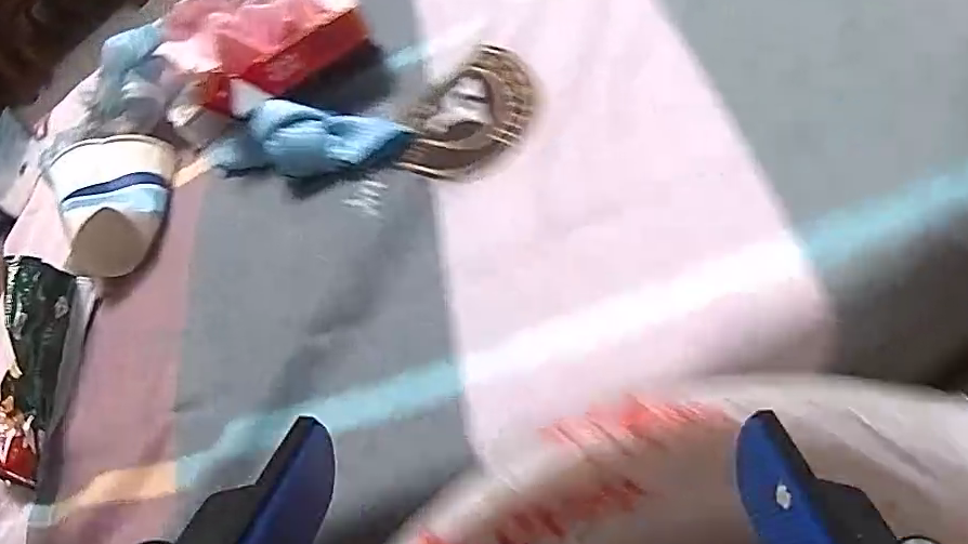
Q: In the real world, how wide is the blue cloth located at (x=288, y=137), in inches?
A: 1.4
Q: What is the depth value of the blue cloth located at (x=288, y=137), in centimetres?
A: 31.4
